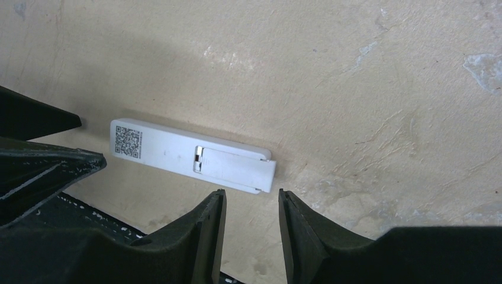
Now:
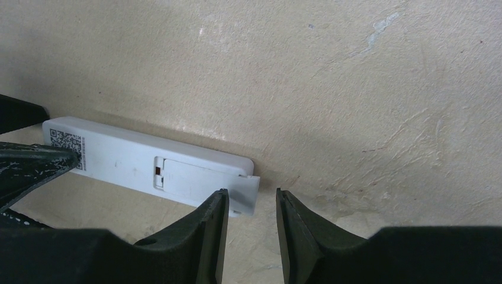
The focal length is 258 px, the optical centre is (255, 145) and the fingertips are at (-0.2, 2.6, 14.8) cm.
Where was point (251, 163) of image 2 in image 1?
[269, 153]
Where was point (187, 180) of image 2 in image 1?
[220, 164]
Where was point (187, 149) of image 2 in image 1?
[220, 141]
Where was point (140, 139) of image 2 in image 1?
[184, 133]
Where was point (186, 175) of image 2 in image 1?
[220, 160]
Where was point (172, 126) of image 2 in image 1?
[208, 124]
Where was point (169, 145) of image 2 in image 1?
[206, 138]
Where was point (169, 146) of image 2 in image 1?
[207, 138]
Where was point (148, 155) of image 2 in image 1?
[191, 145]
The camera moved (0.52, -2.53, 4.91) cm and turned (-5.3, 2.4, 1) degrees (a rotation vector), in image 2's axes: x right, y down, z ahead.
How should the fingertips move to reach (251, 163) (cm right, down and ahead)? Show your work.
Same point in image 1: (269, 153)
Lens distortion: small
Without the rotation = (269, 153) rotated by (5.3, -2.4, -1) degrees = (258, 129)
Parallax in y = 129 - 163 = -34 px
Pixels from centre = 129 - 145 = -16 px
Depth = (focal length * move down - pixels from centre * move ahead) / parallax = (258 * (-2.53) - (-16) * 4.91) / (-34) = (-652.74 - (-78.56)) / (-34) = -574.18 / (-34) = 16.9 cm
Right of the camera = (x - centre x) * depth / focal length = (251 - 255) * 16.9 / 258 = -0.3 cm
Down from the camera = (y - centre y) * depth / focal length = (163 - 145) * 16.9 / 258 = 1.2 cm
From the fingertips = (right, down, depth) - fingertips = (-0.3, 1.2, 16.9) - (-0.2, 2.6, 14.8) = (-0.1, -1.4, 2.1) cm
Would the fingertips close on that exact spot? no
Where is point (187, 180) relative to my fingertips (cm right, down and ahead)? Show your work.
Same point in image 1: (220, 164)
Lens distortion: small
Without the rotation = (220, 164) rotated by (5.3, -2.4, -1) degrees = (209, 141)
Parallax in y = 141 - 180 = -39 px
Pixels from centre = 141 - 145 = -4 px
Depth = (focal length * move down - pixels from centre * move ahead) / parallax = (258 * (-2.53) - (-4) * 4.91) / (-39) = (-652.74 - (-19.64)) / (-39) = -633.1 / (-39) = 16.2 cm
Right of the camera = (x - centre x) * depth / focal length = (187 - 255) * 16.2 / 258 = -4.3 cm
Down from the camera = (y - centre y) * depth / focal length = (180 - 145) * 16.2 / 258 = 2.2 cm
From the fingertips = (right, down, depth) - fingertips = (-4.3, 2.2, 16.2) - (-0.2, 2.6, 14.8) = (-4.1, -0.4, 1.4) cm
Would the fingertips close on that exact spot? maybe
